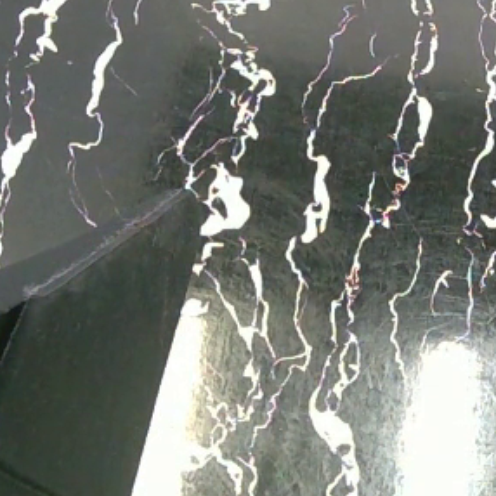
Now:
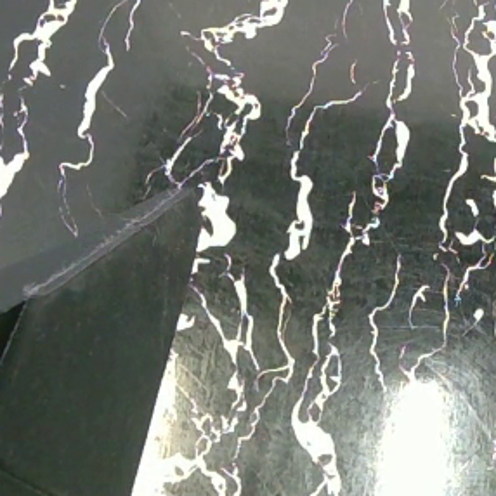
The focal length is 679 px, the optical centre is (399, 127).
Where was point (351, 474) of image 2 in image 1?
[370, 464]
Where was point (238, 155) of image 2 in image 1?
[252, 134]
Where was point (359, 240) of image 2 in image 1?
[379, 223]
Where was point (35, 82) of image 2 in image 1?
[42, 58]
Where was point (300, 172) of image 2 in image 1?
[317, 152]
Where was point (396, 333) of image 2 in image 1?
[417, 321]
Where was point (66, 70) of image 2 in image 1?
[74, 45]
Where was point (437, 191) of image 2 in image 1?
[462, 171]
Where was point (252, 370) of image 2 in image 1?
[268, 357]
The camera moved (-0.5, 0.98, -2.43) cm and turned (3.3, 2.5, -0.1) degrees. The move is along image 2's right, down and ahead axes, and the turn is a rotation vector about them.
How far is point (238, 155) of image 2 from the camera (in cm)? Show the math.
Same point in image 1: (252, 134)
Lens distortion: small
Corrected for the turn = (252, 134) rotated by (-3.3, -2.5, 0.1) degrees = (220, 173)
Disparity in x = 220 - 238 = -18 px
Pixels from centre = 220 - 399 = -179 px
Depth = (focal length × move right - pixels from centre × move ahead) / disparity = (679 × (-0.5) - (-179) × (-2.43)) / (-18) = (-339.5 - 434.97) / (-18) = -774.47 / (-18) = 43.0 cm
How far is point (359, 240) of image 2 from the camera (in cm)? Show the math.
Same point in image 1: (379, 223)
Lens distortion: small
Corrected for the turn = (379, 223) rotated by (-3.3, -2.5, 0.1) degrees = (349, 263)
Disparity in y = 263 - 240 = 23 px
Pixels from centre = 263 - 127 = 136 px
Depth = (focal length × move down - pixels from centre × move ahead) / disparity = (679 × 0.98 - 136 × (-2.43)) / 23 = (665.42 - (-330.48)) / 23 = 995.9 / 23 = 43.3 cm
